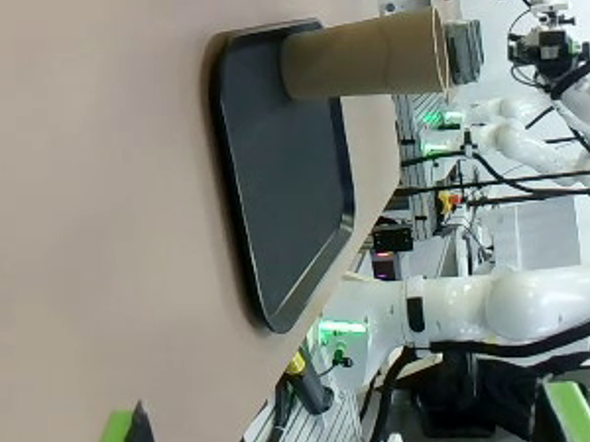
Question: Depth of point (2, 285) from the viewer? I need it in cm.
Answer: Somewhere near 32 cm.

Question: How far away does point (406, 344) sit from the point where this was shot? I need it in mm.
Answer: The depth is 1154 mm.

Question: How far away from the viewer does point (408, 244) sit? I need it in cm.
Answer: Estimated at 272 cm.

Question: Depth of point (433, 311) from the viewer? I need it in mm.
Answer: Estimated at 1125 mm.

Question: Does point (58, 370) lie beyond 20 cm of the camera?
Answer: Yes.

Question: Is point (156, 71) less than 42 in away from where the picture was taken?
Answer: Yes.

